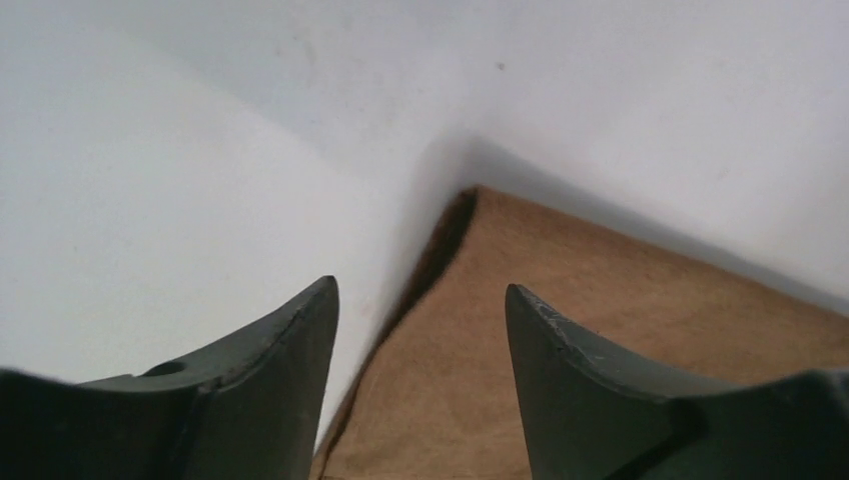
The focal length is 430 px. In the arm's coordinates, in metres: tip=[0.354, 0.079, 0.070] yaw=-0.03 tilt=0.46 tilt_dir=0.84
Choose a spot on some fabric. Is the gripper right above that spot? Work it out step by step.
Fabric: pixel (429, 425)
Where the gripper would land: (385, 220)
Error right in the image ~ 0.022 m
Error up in the image ~ -0.160 m
Image right, in the arm's axes = (cos(yaw), sin(yaw)) = (cos(-0.03), sin(-0.03)) = (1.000, -0.030)
Image up, in the arm's axes = (-sin(yaw), cos(yaw)) = (0.030, 1.000)
Move = error right * image right + error up * image up = 0.022 * (1.000, -0.030) + (-0.160) * (0.030, 1.000) = (0.017, -0.161) m
Goal = tip + move = (0.354, 0.079) + (0.017, -0.161) = (0.371, -0.082) m
Distance to move = sqrt(0.017**2 + (-0.161)**2) = 0.162 m
Lined up (within 0.02 m)? 0.162 >= 0.02, so no
